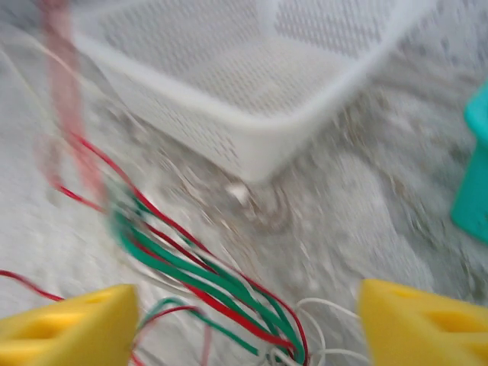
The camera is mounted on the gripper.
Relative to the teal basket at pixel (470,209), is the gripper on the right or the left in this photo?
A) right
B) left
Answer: B)
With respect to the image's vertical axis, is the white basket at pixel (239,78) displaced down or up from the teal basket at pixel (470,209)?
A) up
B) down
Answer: A)
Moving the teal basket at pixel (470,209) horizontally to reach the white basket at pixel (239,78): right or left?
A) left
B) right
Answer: A)
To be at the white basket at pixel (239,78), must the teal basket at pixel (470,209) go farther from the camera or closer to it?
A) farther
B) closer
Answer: A)
